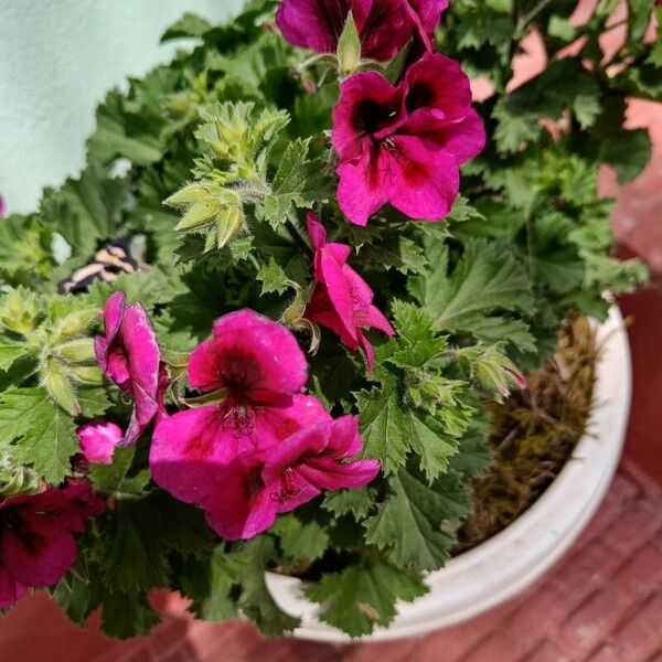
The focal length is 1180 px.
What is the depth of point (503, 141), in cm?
61.8
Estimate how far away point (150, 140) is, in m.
0.66
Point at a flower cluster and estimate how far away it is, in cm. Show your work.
Location: (254, 431)
Endpoints: (238, 312), (265, 529)
Apparent size = √((265 - 238)² + (529 - 312)²) = 219 px
Actual size ≈ 8.1 cm
Distance from the camera = focal length · actual size / apparent size = 1180 · 8.1 / 219 = 43.6 cm
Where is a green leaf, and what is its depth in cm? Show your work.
Location: (364, 596)
Endpoints: (313, 601), (424, 584)
Apparent size = √((424 - 313)² + (601 - 584)²) = 112 px
Actual size ≈ 5.8 cm
Distance from the camera = focal length · actual size / apparent size = 1180 · 5.8 / 112 = 61.1 cm
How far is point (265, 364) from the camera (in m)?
0.42
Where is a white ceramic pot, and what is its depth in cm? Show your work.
Location: (525, 534)
Endpoints: (320, 640), (628, 412)
Apparent size = √((628 - 320)² + (640 - 412)²) = 383 px
Actual size ≈ 20.9 cm
Distance from the camera = focal length · actual size / apparent size = 1180 · 20.9 / 383 = 64.4 cm
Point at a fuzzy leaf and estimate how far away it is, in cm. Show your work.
Location: (472, 287)
Endpoints: (417, 298), (526, 277)
Apparent size = √((526 - 417)² + (298 - 277)²) = 111 px
Actual size ≈ 5.5 cm
Distance from the camera = focal length · actual size / apparent size = 1180 · 5.5 / 111 = 58.5 cm
